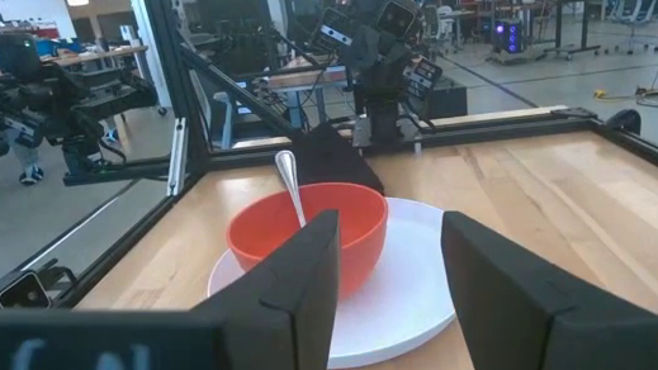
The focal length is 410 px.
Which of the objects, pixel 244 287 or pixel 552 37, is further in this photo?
pixel 552 37

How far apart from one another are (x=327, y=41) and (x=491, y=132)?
355mm

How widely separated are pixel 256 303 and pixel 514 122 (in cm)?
79.2

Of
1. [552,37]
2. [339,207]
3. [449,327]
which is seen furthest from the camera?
[552,37]

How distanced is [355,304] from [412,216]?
14.8 cm

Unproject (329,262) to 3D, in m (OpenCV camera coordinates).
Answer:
(0.000, 0.017, 0.091)

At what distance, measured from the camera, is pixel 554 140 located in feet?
2.25

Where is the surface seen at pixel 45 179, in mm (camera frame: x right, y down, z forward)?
(-2447, -52, 3706)

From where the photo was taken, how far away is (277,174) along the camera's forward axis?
730mm

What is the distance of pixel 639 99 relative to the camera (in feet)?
11.64

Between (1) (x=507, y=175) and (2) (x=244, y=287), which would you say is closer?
(2) (x=244, y=287)

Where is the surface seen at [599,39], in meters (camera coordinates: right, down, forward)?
(3.179, -1.708, 4.641)

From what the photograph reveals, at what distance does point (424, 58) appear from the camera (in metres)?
0.58

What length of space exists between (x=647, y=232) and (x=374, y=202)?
11.13 inches

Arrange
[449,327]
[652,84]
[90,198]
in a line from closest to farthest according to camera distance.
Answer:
[449,327]
[90,198]
[652,84]

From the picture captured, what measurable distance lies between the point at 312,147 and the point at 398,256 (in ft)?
1.06

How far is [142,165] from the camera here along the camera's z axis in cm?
85.0

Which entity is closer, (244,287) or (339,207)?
(244,287)

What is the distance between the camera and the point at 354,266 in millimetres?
333

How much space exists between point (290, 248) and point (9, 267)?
2850mm

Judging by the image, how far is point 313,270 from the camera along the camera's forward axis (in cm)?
7.6

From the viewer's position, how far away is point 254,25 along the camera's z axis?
2462 mm

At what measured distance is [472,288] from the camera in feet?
0.28
